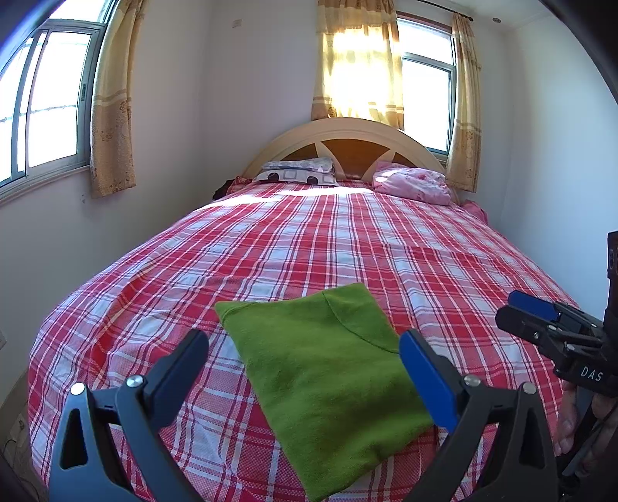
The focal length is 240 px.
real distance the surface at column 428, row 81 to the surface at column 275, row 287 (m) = 2.24
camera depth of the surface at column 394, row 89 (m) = 1.42
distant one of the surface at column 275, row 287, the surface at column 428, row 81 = surface at column 428, row 81
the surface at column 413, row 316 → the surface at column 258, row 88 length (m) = 2.09
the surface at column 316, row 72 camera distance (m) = 1.48
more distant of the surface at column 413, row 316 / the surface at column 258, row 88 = surface at column 258, row 88
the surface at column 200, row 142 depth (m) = 1.85
